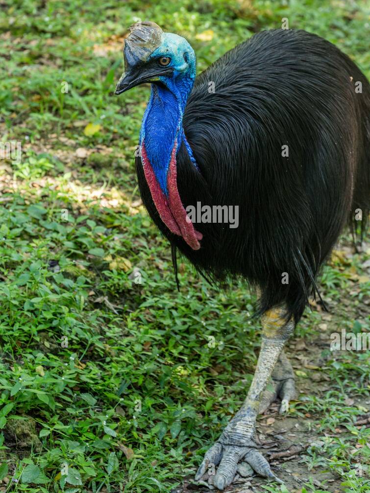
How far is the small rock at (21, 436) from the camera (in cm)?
374.2
